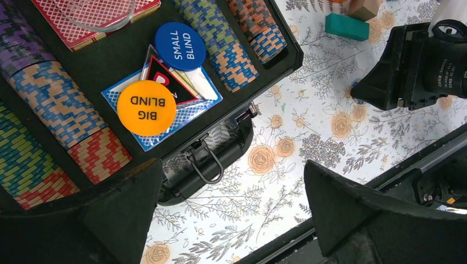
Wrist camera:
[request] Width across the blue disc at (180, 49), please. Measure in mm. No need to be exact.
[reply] 48 mm
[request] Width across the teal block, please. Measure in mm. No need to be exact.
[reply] 30 mm
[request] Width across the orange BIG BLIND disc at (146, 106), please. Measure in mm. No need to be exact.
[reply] 48 mm
